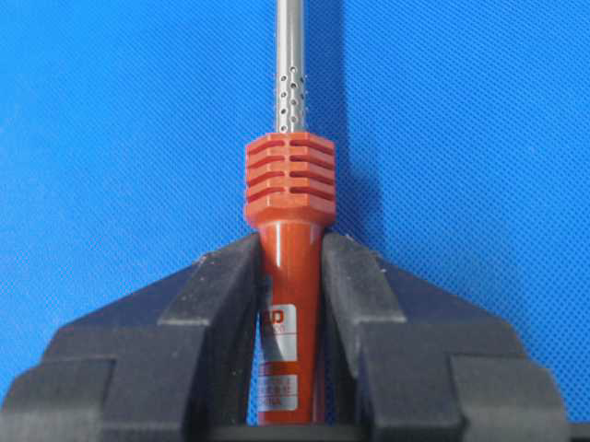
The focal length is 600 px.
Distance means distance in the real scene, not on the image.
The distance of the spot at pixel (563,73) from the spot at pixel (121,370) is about 12.7 cm.
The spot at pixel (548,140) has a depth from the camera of 14.3 cm.
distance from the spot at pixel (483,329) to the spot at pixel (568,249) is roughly 6.6 cm
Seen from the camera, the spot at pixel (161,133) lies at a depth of 17.0 cm.
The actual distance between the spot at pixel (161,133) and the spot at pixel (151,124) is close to 0.4 cm.
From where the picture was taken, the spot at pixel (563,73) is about 14.6 cm away.
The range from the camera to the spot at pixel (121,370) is 7.4 cm.
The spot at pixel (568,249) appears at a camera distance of 13.5 cm.
